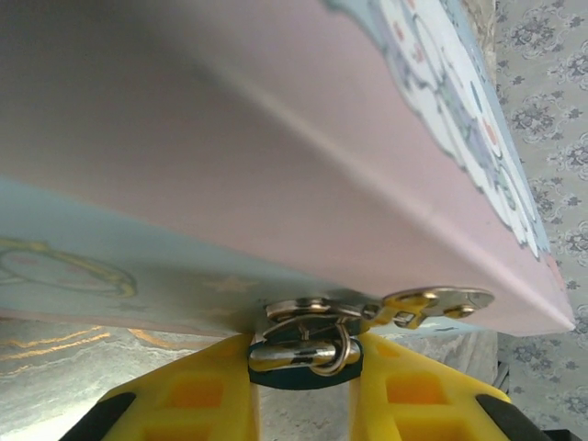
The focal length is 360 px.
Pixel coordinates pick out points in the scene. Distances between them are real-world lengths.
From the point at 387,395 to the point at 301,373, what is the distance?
1.9cm

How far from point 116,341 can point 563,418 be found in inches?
23.40

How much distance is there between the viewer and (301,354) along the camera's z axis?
6.9 centimetres

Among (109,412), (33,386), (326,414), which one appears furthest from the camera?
(326,414)

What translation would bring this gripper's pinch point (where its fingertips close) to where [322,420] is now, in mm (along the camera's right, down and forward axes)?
(16, 79, 111)

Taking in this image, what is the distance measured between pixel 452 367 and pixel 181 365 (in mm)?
367

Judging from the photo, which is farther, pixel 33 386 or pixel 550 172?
pixel 550 172

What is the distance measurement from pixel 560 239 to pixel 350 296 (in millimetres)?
516

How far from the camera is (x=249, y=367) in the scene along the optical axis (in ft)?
0.24

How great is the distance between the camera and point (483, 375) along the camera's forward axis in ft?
1.51

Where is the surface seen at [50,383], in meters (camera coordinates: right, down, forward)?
(-0.072, 0.049, 0.107)

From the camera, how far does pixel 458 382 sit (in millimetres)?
66

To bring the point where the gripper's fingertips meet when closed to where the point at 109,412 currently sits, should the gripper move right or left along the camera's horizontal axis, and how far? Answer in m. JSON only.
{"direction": "left", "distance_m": 0.031}

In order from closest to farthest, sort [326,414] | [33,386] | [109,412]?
[109,412] < [33,386] < [326,414]

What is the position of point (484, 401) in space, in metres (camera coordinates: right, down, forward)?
(0.032, 0.030, 0.060)

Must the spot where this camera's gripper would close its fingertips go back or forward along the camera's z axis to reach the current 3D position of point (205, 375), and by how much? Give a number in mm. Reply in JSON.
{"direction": "back", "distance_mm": 22}

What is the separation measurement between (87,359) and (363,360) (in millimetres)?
91

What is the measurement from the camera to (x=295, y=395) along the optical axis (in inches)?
7.28

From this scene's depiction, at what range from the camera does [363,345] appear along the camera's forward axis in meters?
0.08

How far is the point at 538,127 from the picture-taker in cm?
47.1

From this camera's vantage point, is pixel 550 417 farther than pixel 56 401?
Yes

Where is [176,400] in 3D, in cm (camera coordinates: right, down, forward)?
(-2.1, 3.3, 6.6)

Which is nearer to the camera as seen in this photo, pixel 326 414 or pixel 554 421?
pixel 326 414

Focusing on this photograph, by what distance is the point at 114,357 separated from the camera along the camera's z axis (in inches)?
4.76

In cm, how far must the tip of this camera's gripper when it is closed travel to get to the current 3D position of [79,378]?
7.4

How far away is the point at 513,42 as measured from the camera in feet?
1.58

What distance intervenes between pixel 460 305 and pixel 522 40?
1.790ft
